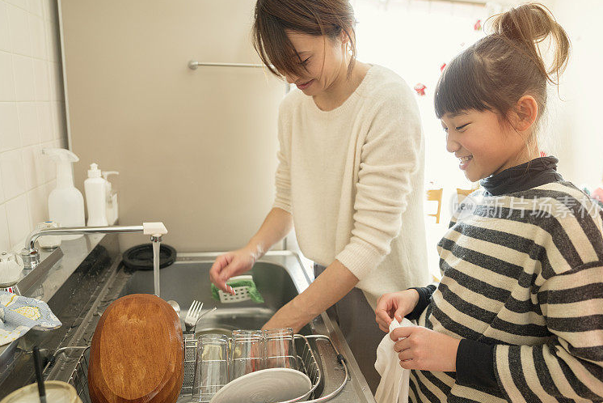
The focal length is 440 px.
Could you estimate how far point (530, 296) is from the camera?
64 cm

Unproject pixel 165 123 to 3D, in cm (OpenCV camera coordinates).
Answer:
(-47, -27, 151)

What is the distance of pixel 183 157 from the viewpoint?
5.09ft

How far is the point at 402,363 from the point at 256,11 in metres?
0.72

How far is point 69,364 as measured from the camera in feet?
2.71

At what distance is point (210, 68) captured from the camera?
1.49m

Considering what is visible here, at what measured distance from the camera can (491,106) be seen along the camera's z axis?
0.69 meters

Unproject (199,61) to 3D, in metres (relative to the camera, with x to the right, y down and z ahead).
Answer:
(-0.34, -0.47, 1.48)

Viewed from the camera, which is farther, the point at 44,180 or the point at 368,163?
the point at 44,180

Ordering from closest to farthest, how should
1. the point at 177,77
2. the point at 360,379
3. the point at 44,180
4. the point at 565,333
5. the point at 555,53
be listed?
the point at 565,333 → the point at 555,53 → the point at 360,379 → the point at 44,180 → the point at 177,77

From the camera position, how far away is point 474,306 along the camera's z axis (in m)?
0.71

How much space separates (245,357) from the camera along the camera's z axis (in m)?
0.82

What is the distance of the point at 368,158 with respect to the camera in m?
0.96

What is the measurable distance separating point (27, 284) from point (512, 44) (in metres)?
1.02

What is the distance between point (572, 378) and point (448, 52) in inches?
71.8

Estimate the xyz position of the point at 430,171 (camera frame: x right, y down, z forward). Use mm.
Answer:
(679, -155, 2305)

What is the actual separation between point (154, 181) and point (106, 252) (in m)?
0.33

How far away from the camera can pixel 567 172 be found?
245 cm

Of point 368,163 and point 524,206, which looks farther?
point 368,163

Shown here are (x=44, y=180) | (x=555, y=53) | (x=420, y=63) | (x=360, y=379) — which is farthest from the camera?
(x=420, y=63)

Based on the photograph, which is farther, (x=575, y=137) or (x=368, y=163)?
(x=575, y=137)

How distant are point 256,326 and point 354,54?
2.75ft

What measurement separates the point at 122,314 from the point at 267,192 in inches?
36.3
